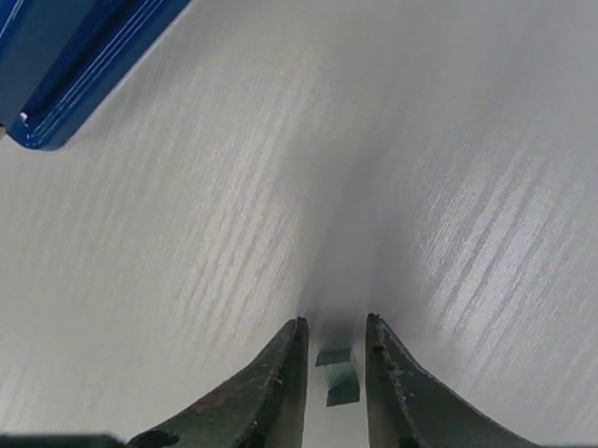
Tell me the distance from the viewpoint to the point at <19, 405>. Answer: That's 166 millimeters.
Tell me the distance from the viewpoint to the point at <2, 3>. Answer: That's 98 millimeters.
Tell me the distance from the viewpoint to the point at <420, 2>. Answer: That's 127 millimeters.
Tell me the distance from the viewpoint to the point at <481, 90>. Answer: That's 130 millimeters.
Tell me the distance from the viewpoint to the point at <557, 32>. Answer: That's 125 millimeters.
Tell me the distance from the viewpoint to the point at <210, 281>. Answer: That's 149 millimeters.
